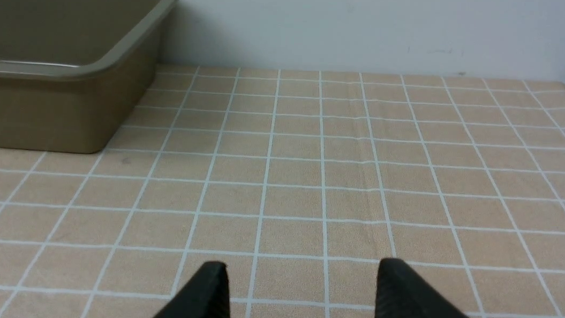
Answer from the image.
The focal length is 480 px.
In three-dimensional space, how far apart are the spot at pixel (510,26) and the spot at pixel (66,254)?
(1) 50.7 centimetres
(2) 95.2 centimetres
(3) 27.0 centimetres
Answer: 1
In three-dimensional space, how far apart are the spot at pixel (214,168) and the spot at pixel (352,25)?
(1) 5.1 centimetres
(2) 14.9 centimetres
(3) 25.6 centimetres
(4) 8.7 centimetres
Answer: 3
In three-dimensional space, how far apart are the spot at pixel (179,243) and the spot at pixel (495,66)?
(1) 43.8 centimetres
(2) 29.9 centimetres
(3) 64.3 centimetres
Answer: 1
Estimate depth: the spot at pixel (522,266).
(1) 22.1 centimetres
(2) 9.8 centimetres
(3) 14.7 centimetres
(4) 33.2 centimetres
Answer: 4
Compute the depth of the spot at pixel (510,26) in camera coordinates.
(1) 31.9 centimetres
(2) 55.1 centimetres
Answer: 2
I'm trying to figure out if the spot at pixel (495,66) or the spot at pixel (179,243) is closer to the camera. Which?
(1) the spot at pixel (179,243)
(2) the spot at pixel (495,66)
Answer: 1
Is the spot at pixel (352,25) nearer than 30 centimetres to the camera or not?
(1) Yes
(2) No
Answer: 2
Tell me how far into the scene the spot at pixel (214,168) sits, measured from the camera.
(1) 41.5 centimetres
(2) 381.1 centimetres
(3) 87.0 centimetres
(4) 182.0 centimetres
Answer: 1
